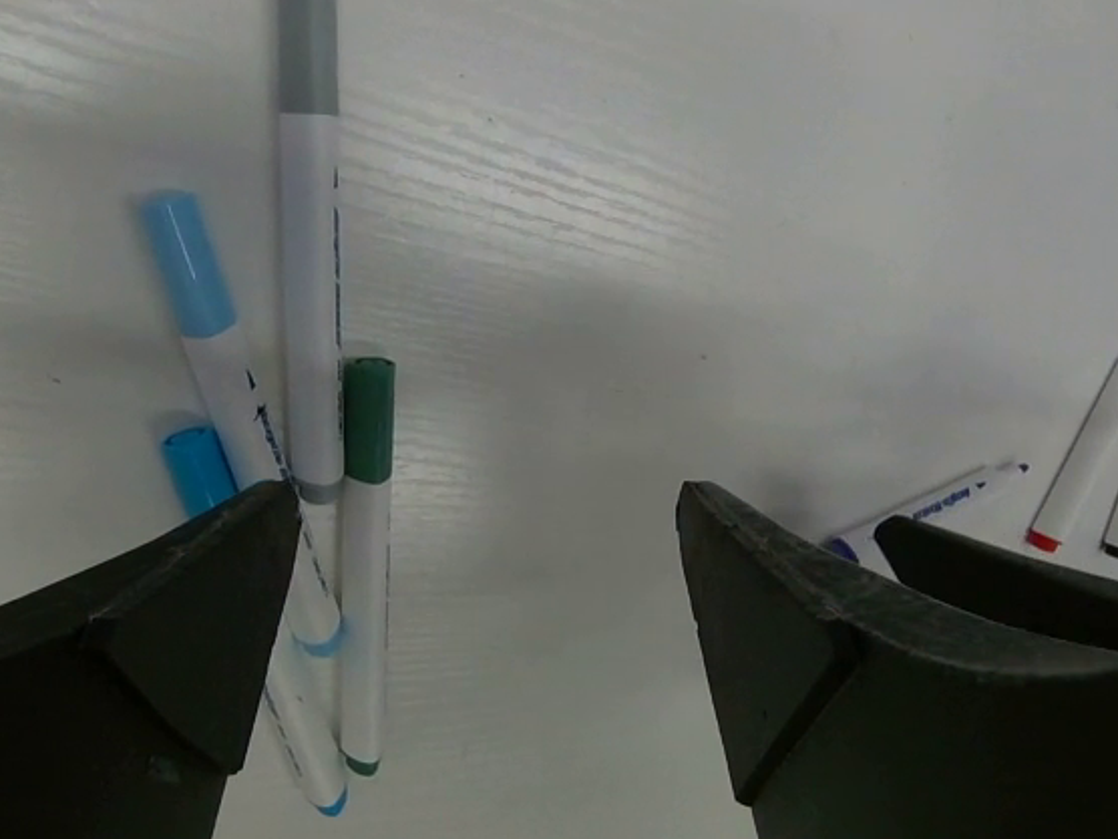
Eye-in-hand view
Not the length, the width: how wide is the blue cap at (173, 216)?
11 mm.
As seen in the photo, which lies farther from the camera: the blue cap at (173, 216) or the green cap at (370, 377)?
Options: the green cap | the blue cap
the green cap
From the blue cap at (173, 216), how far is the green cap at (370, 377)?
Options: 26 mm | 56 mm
56 mm
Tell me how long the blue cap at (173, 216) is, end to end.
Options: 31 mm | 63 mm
31 mm
